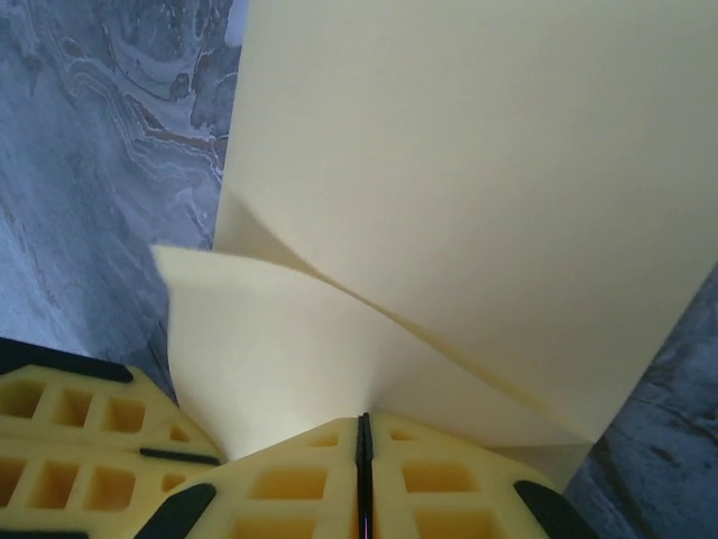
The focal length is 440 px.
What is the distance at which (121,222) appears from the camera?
0.486 ft

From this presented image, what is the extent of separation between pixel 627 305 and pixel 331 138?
62mm

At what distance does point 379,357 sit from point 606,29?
0.222 ft

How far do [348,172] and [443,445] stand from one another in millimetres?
55

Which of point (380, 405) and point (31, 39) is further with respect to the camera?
point (31, 39)

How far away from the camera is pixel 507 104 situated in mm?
69

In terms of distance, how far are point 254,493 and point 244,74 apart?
89 mm

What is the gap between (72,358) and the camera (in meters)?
0.12

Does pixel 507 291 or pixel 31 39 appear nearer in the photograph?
pixel 507 291

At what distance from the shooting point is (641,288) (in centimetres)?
6.2

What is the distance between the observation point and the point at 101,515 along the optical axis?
0.10 meters

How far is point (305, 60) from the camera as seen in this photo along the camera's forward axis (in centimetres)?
9.2

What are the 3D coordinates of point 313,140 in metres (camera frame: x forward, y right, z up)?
(0.094, -0.010, 0.028)

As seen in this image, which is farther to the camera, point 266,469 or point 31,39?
point 31,39

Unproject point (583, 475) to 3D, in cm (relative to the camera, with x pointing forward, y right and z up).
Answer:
(7.1, 3.7, -3.4)

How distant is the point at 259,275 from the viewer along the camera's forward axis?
110 millimetres

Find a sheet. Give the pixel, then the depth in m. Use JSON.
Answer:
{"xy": [281, 337], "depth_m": 0.109}

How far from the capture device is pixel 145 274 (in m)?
0.14
